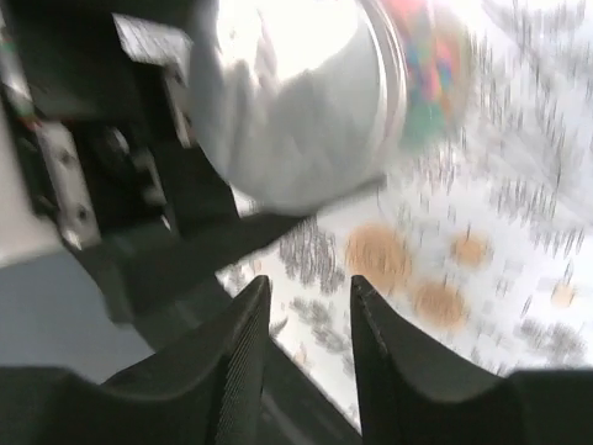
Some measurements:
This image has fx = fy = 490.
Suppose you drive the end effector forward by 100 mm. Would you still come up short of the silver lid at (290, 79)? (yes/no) No.
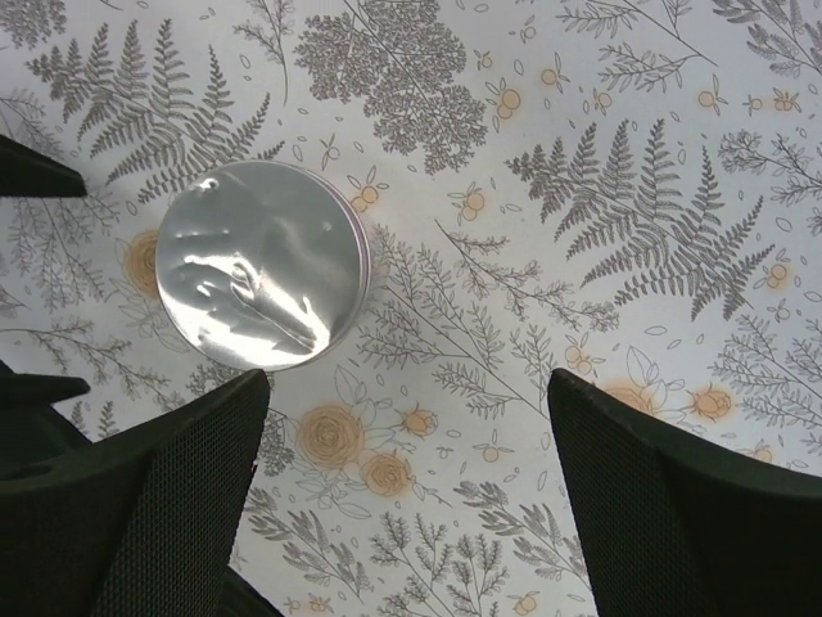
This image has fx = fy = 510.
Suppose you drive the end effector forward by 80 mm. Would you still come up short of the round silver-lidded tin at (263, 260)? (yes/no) No.
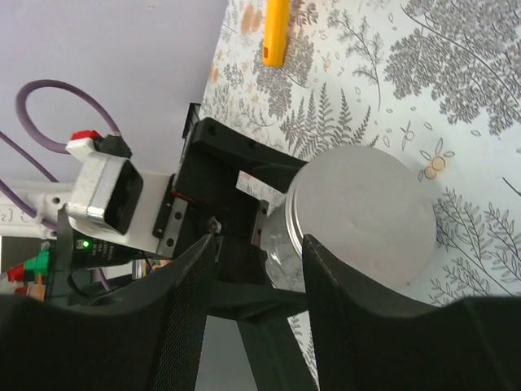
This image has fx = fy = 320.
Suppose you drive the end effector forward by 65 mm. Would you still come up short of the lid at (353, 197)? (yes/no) No.
